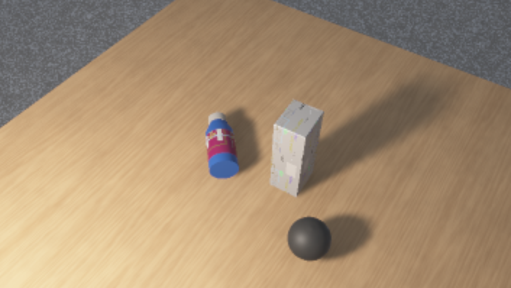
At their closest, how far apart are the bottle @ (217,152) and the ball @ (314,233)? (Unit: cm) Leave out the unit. 12.2
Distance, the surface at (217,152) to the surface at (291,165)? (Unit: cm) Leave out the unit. 11.4
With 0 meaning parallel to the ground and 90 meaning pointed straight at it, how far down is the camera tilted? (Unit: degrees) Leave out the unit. 50
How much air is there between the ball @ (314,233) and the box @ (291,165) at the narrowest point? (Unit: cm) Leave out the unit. 5.4
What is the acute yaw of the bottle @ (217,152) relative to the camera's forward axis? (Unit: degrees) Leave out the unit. 9
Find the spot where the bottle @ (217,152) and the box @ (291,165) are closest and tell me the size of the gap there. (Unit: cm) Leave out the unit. 4.8
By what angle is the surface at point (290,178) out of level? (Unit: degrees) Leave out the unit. 90
